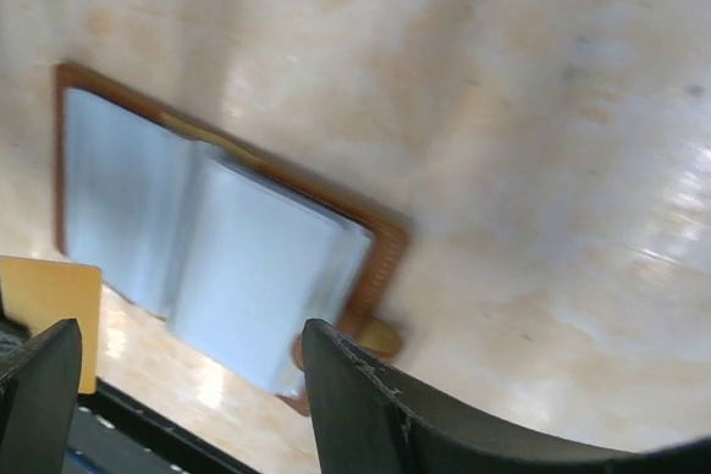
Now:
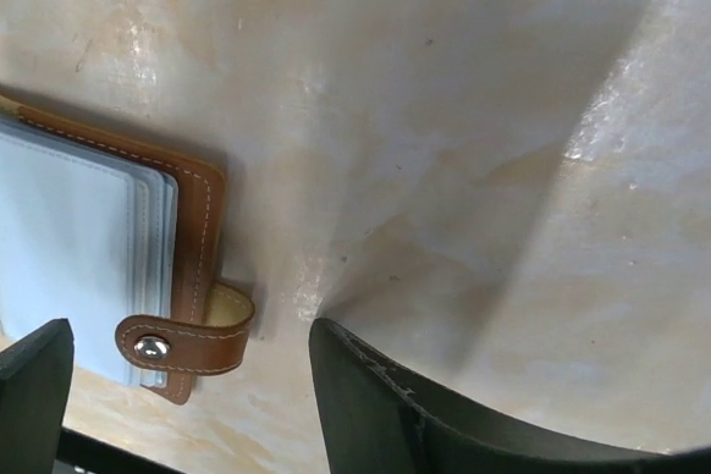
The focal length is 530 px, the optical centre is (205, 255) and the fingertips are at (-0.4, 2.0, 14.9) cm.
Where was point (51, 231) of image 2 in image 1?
[258, 257]
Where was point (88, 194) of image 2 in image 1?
[299, 233]
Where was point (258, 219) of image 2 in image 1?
[426, 274]
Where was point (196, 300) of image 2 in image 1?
[352, 329]
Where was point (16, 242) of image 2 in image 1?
[226, 260]
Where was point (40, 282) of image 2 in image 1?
[231, 297]
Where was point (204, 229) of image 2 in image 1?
[379, 274]
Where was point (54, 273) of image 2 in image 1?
[243, 288]
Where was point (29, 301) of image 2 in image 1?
[211, 308]
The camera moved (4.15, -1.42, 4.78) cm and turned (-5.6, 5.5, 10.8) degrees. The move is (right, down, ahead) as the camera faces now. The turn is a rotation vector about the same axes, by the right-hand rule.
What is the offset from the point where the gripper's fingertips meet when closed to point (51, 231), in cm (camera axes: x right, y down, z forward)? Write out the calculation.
Match in image 1: (258, 257)
Lens distortion: small
Without the rotation = (258, 257) rotated by (5.6, -5.5, -10.8) degrees = (202, 200)
Disparity in x = 202 - 51 = 151 px
Pixels from centre = 202 - 205 = -3 px
Depth = (focal length × move right - pixels from centre × move ahead) / disparity = (530 × 4.15 - (-3) × 4.78) / 151 = (2199.5 - (-14.34)) / 151 = 2213.84 / 151 = 14.7 cm
Right of the camera = (x - centre x) × depth / focal length = (51 - 205) × 14.7 / 530 = -4.3 cm
Down from the camera = (y - centre y) × depth / focal length = (231 - 255) × 14.7 / 530 = -0.7 cm
From the fingertips = (right, down, depth) - fingertips = (-4.3, -0.7, 14.7) - (-0.4, 2.0, 14.9) = (-3.9, -2.7, -0.2) cm
Between the fingers? no
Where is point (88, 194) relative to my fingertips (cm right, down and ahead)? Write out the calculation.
Match in image 1: (299, 233)
Lens distortion: small
Without the rotation = (299, 233) rotated by (5.6, -5.5, -10.8) degrees = (238, 169)
Disparity in x = 238 - 88 = 150 px
Pixels from centre = 238 - 205 = 33 px
Depth = (focal length × move right - pixels from centre × move ahead) / disparity = (530 × 4.15 - 33 × 4.78) / 150 = (2199.5 - 157.74) / 150 = 2041.76 / 150 = 13.6 cm
Right of the camera = (x - centre x) × depth / focal length = (88 - 205) × 13.6 / 530 = -3.0 cm
Down from the camera = (y - centre y) × depth / focal length = (194 - 255) × 13.6 / 530 = -1.6 cm
From the fingertips = (right, down, depth) - fingertips = (-3.0, -1.6, 13.6) - (-0.4, 2.0, 14.9) = (-2.6, -3.6, -1.3) cm
Between the fingers? no
